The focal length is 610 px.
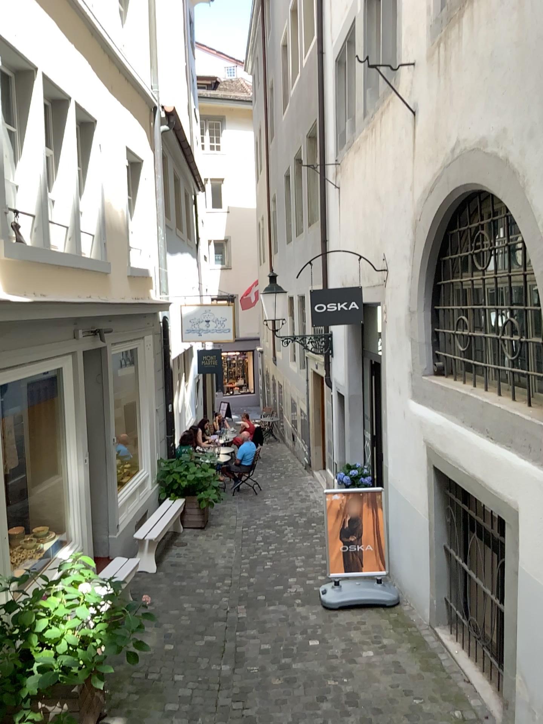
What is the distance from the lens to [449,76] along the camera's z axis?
4258 millimetres

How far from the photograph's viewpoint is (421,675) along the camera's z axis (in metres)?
4.73

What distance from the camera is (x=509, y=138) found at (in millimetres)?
3432

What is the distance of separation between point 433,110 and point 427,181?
518 millimetres

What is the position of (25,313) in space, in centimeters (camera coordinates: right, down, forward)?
(-185, -34, 453)

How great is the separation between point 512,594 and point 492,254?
224 cm

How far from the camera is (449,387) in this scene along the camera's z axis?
15.9ft

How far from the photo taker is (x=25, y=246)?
487cm

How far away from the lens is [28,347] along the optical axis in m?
4.91

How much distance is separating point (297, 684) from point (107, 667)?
147 centimetres

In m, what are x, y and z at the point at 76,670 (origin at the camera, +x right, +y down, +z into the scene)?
(-1.25, 1.97, 3.85)

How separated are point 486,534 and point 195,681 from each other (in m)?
2.46

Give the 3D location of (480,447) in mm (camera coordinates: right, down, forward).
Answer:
(1438, 601, 4180)

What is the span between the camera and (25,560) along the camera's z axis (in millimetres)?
4785

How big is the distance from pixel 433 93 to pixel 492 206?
3.60 feet

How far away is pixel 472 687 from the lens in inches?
177

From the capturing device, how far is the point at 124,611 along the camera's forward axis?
424 cm
